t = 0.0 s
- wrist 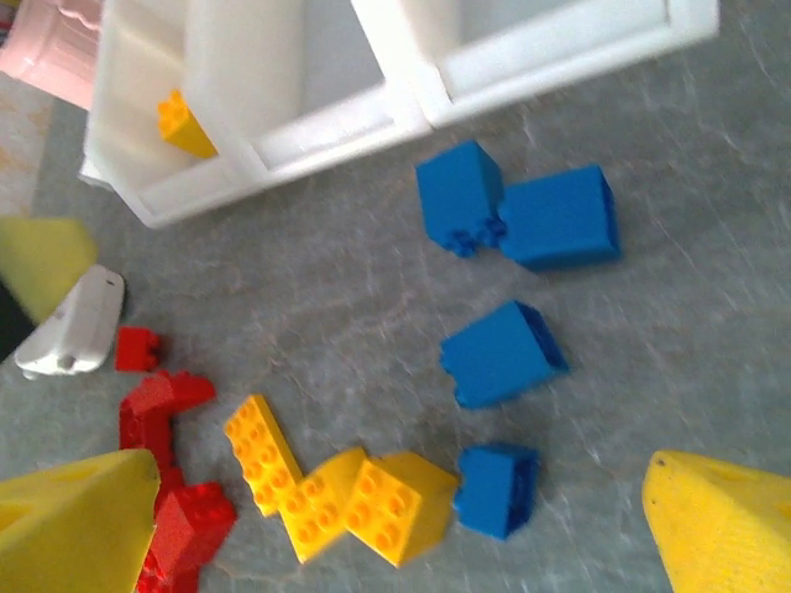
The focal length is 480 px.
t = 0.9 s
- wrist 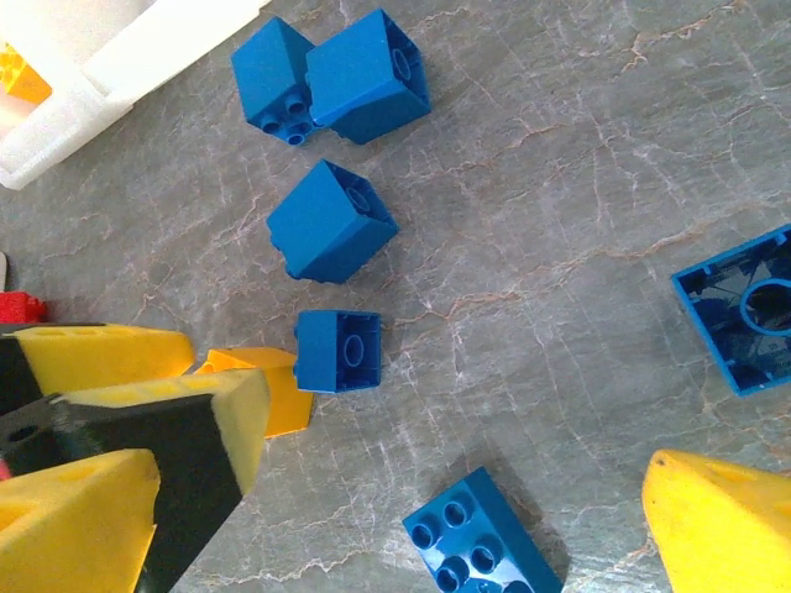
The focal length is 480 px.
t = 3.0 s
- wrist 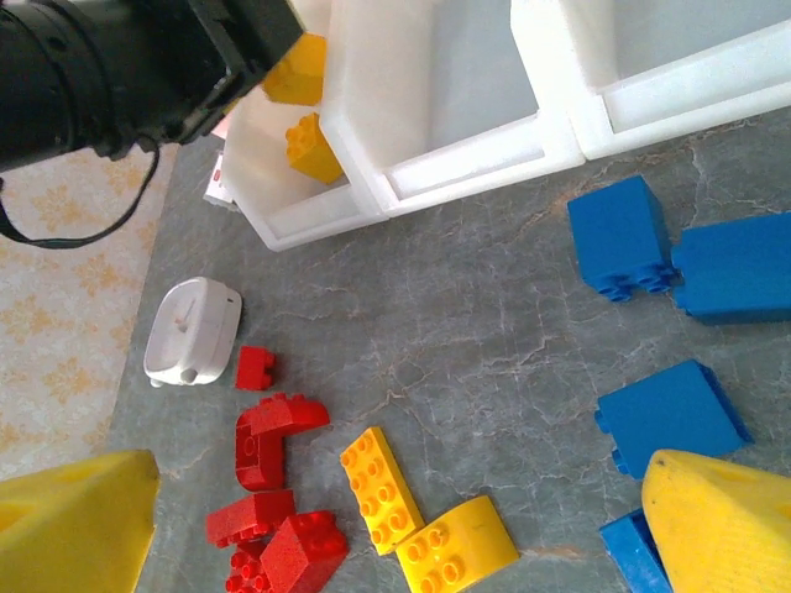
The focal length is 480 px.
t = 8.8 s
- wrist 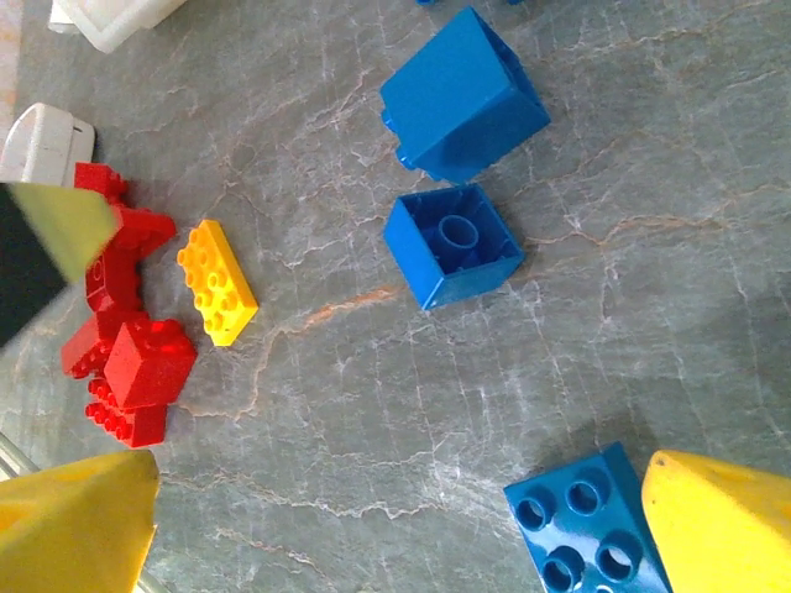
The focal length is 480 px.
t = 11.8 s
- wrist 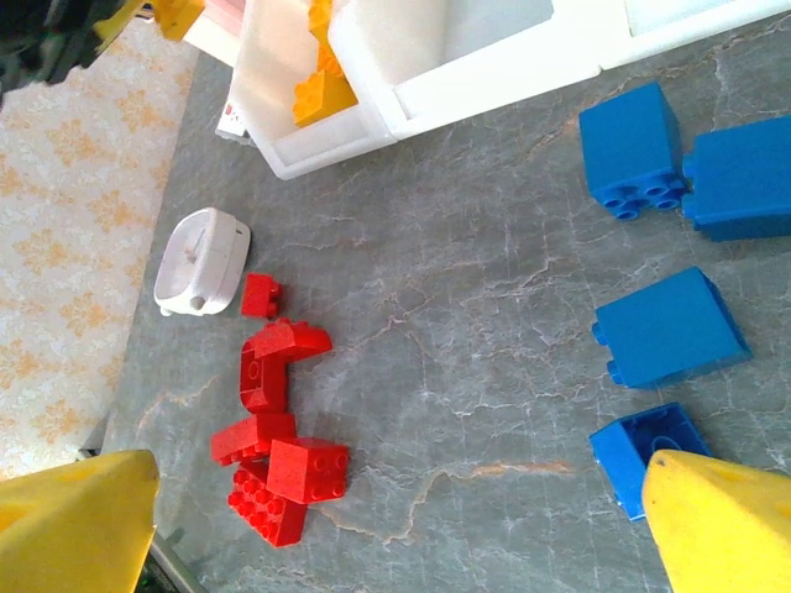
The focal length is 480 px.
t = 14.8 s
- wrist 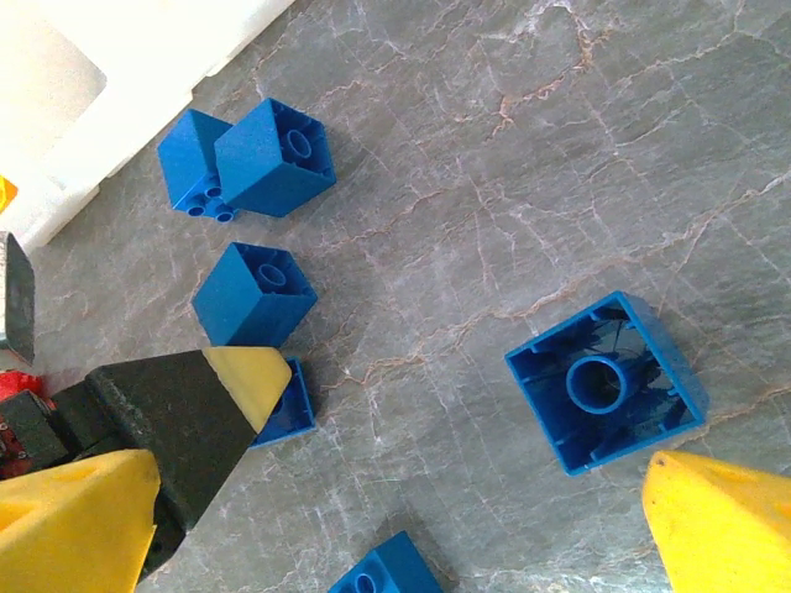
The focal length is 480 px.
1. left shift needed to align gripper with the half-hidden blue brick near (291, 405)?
Yes
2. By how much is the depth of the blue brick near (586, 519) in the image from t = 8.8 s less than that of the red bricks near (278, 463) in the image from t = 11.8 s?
172 millimeters
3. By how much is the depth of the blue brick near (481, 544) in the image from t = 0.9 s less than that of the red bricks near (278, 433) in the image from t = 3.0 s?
176 millimeters
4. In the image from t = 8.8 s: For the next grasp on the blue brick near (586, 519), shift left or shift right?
Right
